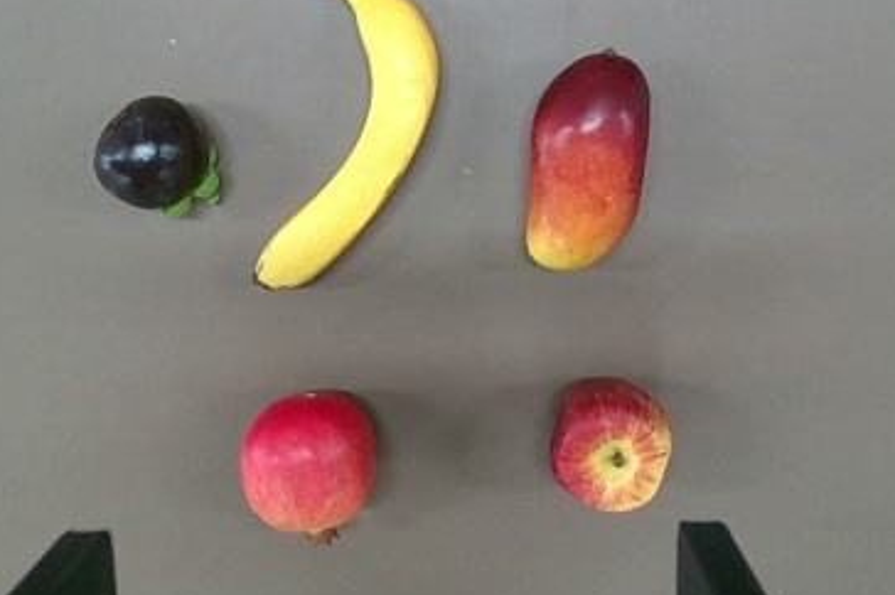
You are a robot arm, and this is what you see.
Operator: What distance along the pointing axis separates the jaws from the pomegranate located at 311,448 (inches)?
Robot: Approximately 14 in.
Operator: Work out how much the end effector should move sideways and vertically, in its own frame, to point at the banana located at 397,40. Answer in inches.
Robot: 1 in to the left; 4 in up.
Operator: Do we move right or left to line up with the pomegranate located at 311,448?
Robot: Left.
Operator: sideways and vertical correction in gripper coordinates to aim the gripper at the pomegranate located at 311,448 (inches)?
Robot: 3 in to the left; 4 in down.
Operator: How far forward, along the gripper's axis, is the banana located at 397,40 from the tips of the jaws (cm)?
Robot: Approximately 36 cm.
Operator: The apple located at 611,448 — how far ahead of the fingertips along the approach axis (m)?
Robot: Approximately 0.35 m.
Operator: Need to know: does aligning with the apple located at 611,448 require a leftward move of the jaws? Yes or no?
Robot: No.
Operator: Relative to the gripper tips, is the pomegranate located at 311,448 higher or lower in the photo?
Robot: Higher.
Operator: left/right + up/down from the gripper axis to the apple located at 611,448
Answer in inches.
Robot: 4 in to the right; 4 in down.
